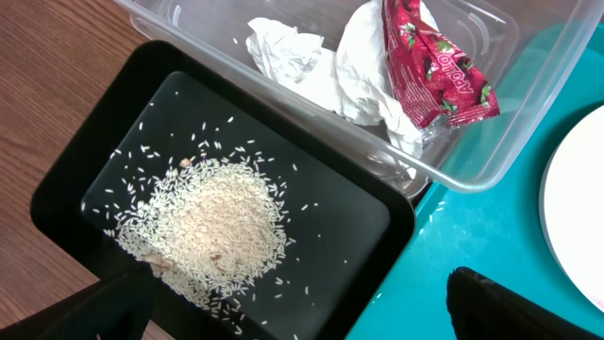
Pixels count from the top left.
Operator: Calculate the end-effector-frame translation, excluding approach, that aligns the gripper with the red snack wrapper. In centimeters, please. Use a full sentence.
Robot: The horizontal and vertical correction to target the red snack wrapper is 10 cm to the right and 3 cm up.
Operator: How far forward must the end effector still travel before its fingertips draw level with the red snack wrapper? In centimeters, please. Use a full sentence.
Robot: In the pointing direction, the distance still to close between the jaws and the red snack wrapper is 14 cm.
